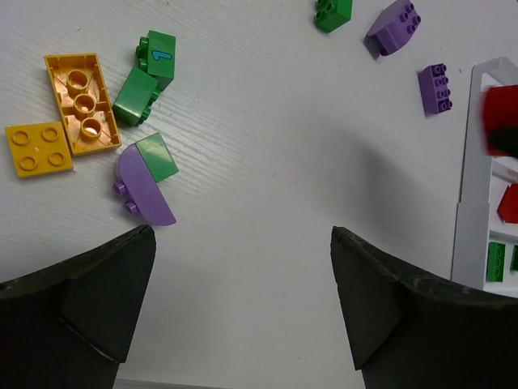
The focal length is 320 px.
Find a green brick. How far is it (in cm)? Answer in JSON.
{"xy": [157, 157], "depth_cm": 22.6}
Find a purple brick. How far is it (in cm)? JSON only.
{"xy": [435, 93], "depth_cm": 41.4}
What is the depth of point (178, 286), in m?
0.266
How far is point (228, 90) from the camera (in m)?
0.287
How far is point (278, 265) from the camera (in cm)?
31.6
